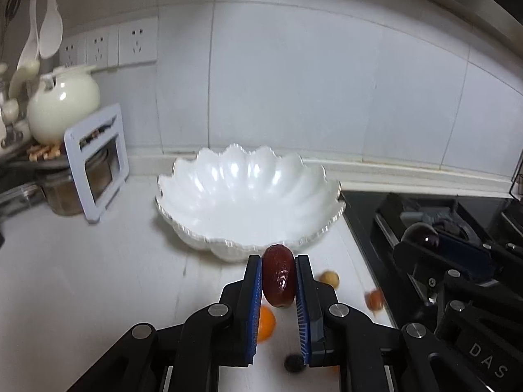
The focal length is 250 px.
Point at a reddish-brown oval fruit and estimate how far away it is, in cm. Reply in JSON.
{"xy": [279, 275], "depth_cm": 11.1}
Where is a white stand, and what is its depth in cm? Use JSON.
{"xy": [108, 117], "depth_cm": 36.7}
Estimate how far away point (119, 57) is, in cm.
37.4
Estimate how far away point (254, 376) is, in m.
0.203
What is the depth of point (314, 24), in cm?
39.1
